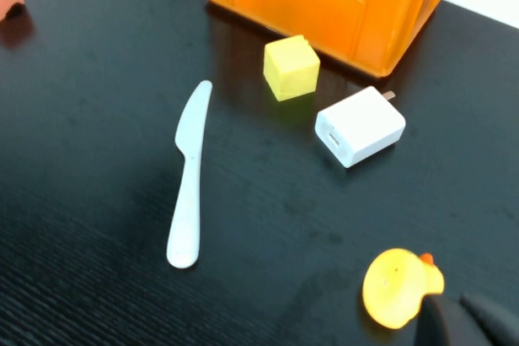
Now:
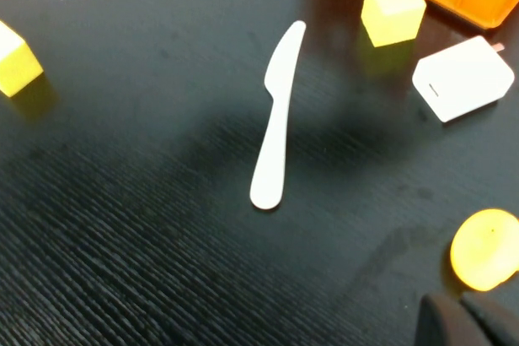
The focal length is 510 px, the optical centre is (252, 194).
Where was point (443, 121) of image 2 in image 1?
[346, 166]
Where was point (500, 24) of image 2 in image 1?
[390, 72]
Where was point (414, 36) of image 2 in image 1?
[313, 89]
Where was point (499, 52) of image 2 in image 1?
[390, 100]
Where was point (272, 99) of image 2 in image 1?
[184, 158]
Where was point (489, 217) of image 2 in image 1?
[392, 256]
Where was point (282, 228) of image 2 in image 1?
[201, 286]
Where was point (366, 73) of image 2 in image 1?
[273, 127]
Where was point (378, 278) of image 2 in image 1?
[298, 327]
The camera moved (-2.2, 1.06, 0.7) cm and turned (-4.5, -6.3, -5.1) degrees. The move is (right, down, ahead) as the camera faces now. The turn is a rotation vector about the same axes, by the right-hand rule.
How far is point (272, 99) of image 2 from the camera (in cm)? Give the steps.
Match in image 1: (184, 158)
Lens distortion: small
Corrected for the turn = (184, 158) rotated by (4.5, 6.3, 5.1) degrees = (245, 114)
Parallax in x = 245 - 272 = -27 px
Pixels from centre = 245 - 252 = -7 px
Depth = (focal length · move right - pixels from centre · move ahead) / parallax = (510 · (-2.2) - (-7) · 0.7) / (-27) = (-1122 - (-4.9)) / (-27) = -1117.1 / (-27) = 41.4 cm
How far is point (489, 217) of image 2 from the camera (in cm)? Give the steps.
Match in image 1: (392, 256)
Lens distortion: small
Corrected for the turn = (392, 256) rotated by (4.5, 6.3, 5.1) degrees = (449, 232)
Parallax in x = 449 - 489 = -40 px
Pixels from centre = 449 - 252 = 197 px
Depth = (focal length · move right - pixels from centre · move ahead) / parallax = (510 · (-2.2) - 197 · 0.7) / (-40) = (-1122 - 137.9) / (-40) = -1259.9 / (-40) = 31.5 cm
